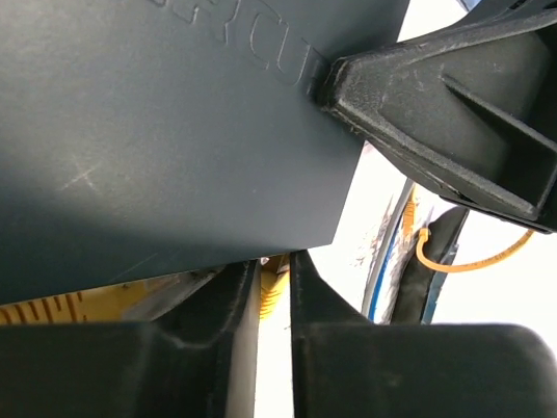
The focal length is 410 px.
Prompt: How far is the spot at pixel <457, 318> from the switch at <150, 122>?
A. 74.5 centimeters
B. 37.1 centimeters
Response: A. 74.5 centimeters

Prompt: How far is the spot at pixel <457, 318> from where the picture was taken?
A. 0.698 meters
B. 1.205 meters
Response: A. 0.698 meters

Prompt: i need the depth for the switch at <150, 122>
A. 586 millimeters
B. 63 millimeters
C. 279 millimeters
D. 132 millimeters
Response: B. 63 millimeters

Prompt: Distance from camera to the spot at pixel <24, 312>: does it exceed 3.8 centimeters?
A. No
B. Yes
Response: B. Yes

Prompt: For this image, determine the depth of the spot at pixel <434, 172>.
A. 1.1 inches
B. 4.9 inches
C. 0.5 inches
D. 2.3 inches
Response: B. 4.9 inches

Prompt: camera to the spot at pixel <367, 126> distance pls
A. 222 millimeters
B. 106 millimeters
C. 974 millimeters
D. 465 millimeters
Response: B. 106 millimeters

